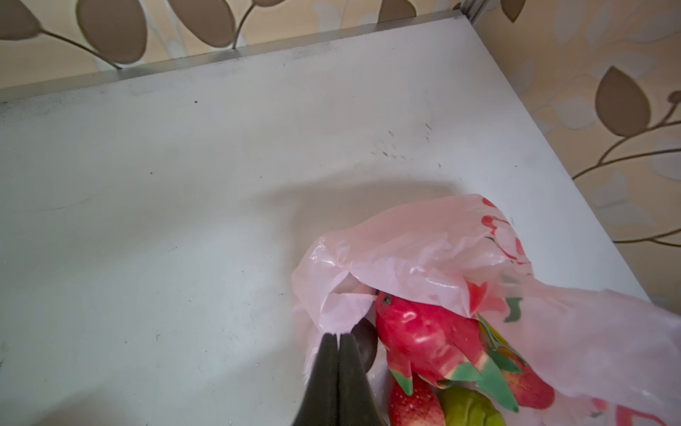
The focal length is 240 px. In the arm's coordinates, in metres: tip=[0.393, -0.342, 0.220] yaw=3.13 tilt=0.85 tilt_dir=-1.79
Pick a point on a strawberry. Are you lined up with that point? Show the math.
Strawberry: pixel (417, 410)
Going straight down, the gripper lands at: (299, 320)
Offset right in the image ~ 0.116 m
Offset up in the image ~ -0.076 m
Image right, in the arm's axes = (cos(yaw), sin(yaw)) = (cos(3.13), sin(3.13)) = (-1.000, 0.012)
Image up, in the arm's axes = (-sin(yaw), cos(yaw)) = (-0.012, -1.000)
Move = offset right * image right + offset up * image up = 0.116 * (-1.000, 0.012) + (-0.076) * (-0.012, -1.000) = (-0.115, 0.077) m
New position = tip + move = (0.393, -0.342) + (-0.115, 0.077) = (0.278, -0.265) m
Distance to move = sqrt((-0.115)**2 + 0.077**2) = 0.138 m
Lined up (within 0.02 m)? 0.138 >= 0.02, so no
